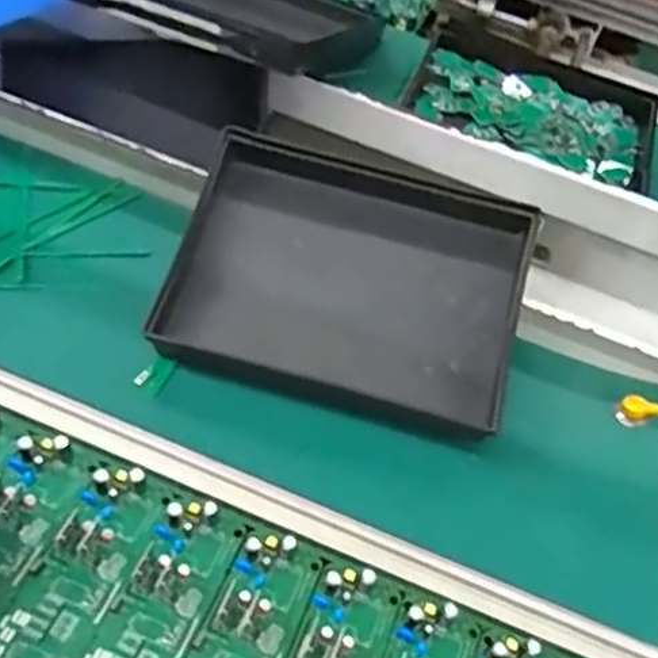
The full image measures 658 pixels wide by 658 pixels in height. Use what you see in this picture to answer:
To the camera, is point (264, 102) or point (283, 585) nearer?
point (283, 585)

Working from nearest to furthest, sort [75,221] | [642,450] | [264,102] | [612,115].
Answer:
[642,450] → [75,221] → [264,102] → [612,115]

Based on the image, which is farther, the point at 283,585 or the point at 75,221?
the point at 75,221

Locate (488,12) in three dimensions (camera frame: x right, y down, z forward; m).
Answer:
(0.217, -0.431, 1.062)

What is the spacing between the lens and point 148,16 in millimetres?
574

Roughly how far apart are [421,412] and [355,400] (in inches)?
1.74

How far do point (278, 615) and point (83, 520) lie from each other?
120 mm

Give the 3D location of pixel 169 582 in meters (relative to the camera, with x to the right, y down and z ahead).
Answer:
(-0.087, 0.140, 0.424)

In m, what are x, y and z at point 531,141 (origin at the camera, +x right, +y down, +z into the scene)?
(0.188, -0.174, 0.720)

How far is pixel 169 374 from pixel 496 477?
0.220 meters

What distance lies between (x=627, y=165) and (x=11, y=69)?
0.557m

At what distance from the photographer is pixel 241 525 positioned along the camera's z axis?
45.5cm

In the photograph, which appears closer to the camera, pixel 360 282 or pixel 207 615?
pixel 207 615

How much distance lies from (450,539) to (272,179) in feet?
0.912

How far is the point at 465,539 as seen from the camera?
19.07 inches

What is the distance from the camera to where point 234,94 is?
0.660 meters

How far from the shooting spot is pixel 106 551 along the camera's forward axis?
0.431 m

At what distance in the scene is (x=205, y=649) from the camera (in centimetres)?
40.7

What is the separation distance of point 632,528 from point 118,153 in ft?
1.479

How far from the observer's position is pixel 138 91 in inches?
26.60

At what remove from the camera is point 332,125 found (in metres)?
0.665

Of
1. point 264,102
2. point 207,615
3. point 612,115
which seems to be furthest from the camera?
point 612,115

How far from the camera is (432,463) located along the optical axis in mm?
501
